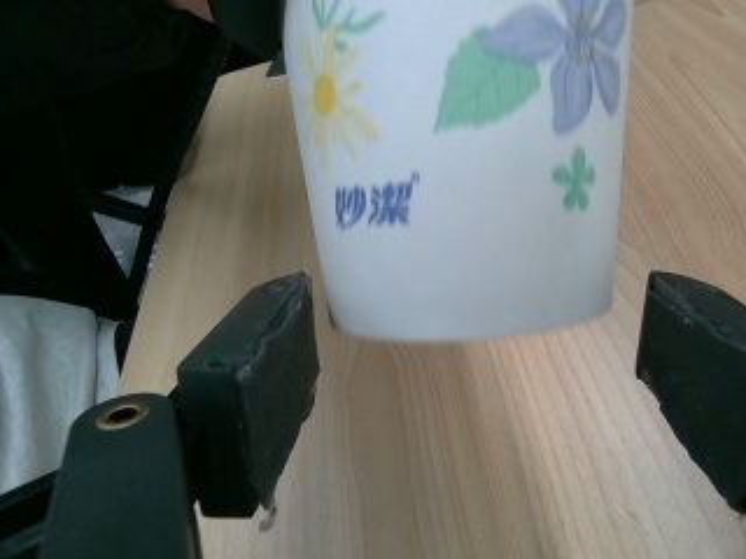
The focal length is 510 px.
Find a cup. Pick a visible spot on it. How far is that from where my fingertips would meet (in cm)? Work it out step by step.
Where the fingertips would meet: pixel (477, 308), depth ≈ 11.2 cm
Cup: pixel (460, 94), depth ≈ 7.1 cm
Forward = object depth − fingertip depth = 7.1 − 11.2 = -4.1 cm
Right of the fingertips ≈ -0.6 cm
Down from the fingertips ≈ -3.2 cm
Straight-line distance = √(forward² + right² + down²) = √((-4.1)² + (-0.6)² + (-3.2)²) = 5.2 cm
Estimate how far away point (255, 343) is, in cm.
7.3
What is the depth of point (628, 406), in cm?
19.1
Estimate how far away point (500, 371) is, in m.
0.21
